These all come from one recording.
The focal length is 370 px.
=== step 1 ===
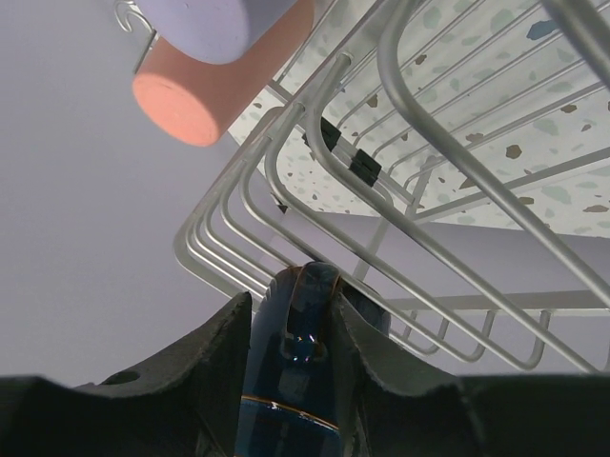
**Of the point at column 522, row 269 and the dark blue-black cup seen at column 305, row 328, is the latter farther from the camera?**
No

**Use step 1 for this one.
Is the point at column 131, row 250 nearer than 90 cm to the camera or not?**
Yes

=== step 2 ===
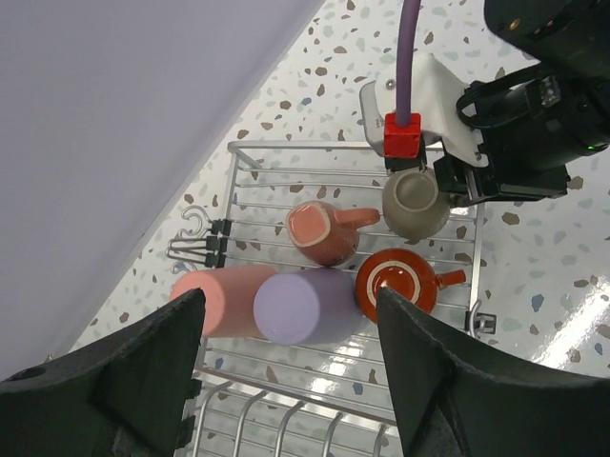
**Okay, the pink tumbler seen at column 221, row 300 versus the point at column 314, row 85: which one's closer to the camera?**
pink tumbler seen at column 221, row 300

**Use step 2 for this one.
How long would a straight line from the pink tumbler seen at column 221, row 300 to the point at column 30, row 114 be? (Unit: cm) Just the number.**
27.9

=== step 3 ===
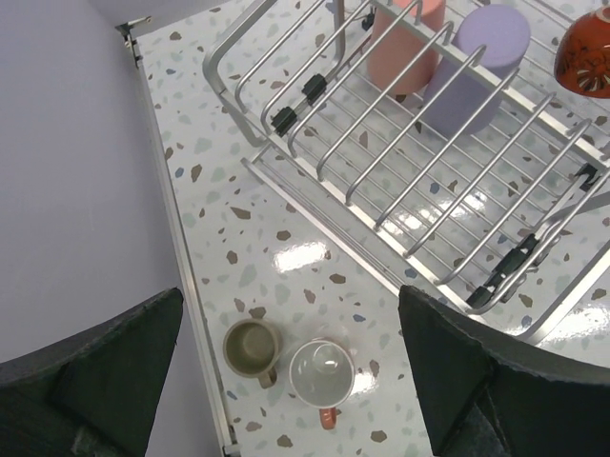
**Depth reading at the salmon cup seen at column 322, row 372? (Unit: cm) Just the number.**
46.2

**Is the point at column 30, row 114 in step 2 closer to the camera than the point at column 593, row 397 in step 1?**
No

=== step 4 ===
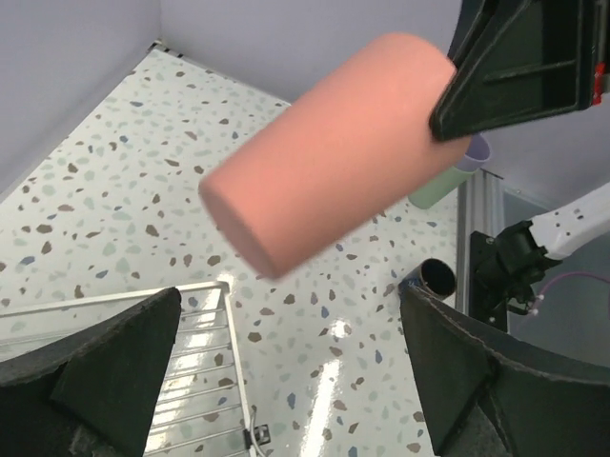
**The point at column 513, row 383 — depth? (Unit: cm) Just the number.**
6.9

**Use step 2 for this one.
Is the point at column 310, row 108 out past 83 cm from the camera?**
No

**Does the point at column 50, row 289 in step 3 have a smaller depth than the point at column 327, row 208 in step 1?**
Yes

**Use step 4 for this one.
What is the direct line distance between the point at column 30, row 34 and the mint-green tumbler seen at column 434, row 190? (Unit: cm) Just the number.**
65.7

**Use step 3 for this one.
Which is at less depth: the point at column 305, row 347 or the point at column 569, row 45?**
point at column 569, row 45

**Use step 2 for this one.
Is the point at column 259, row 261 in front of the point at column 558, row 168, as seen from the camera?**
No

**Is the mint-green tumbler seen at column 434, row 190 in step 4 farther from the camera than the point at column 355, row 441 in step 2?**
Yes

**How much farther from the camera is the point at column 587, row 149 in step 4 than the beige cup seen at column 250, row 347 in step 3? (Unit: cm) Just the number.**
27.1

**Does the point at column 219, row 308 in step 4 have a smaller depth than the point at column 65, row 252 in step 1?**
No

